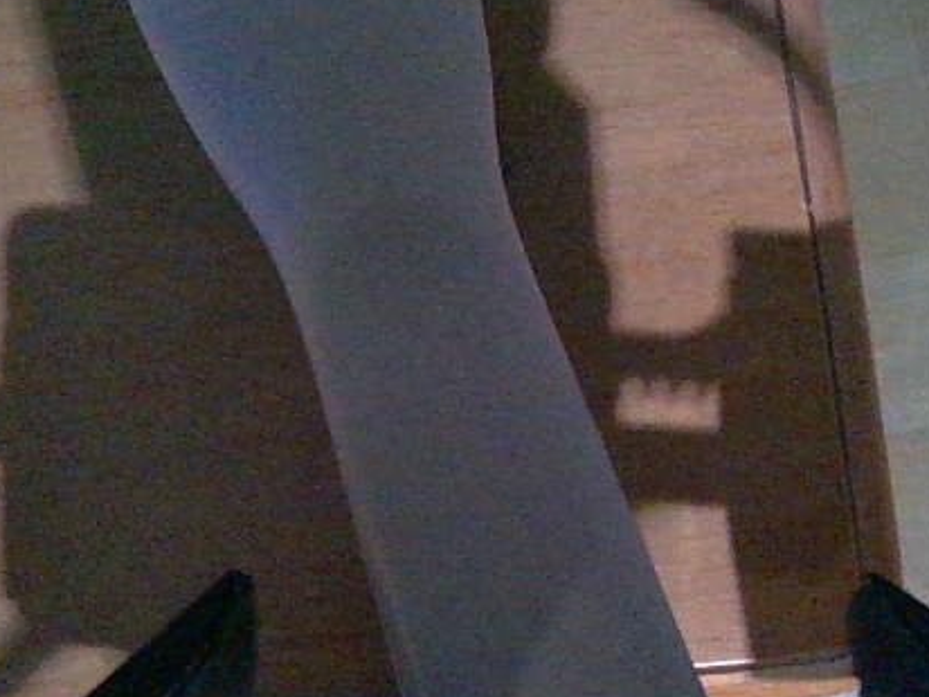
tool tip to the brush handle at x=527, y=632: 7 mm
